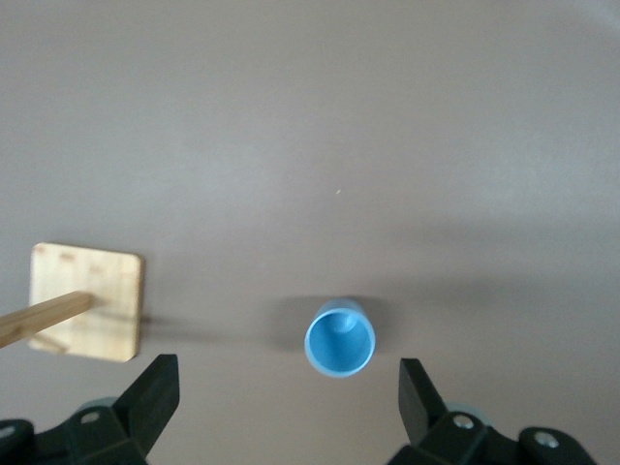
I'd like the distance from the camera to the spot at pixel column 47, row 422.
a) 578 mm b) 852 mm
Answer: a
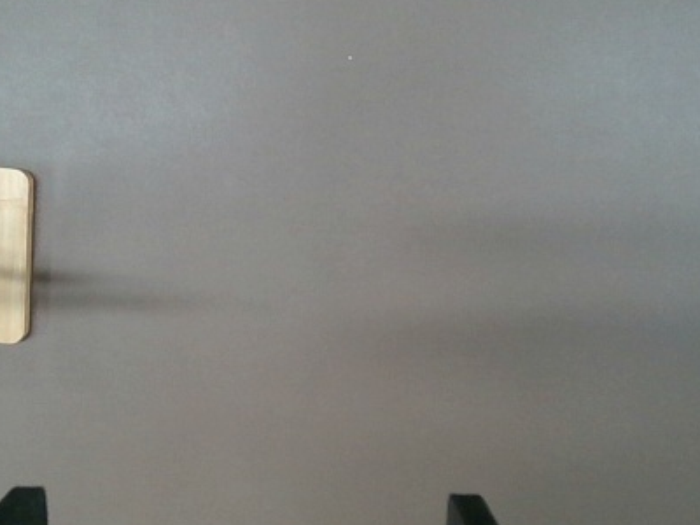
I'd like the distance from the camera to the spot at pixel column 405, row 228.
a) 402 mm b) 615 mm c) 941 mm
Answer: b
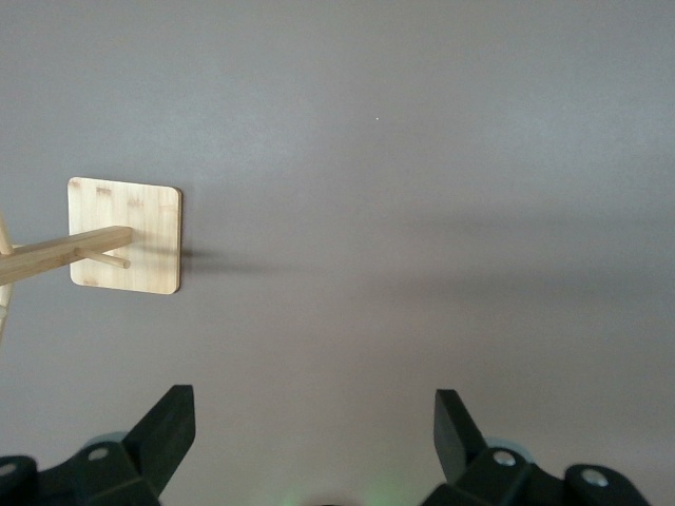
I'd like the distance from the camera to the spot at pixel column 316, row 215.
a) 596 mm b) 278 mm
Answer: a
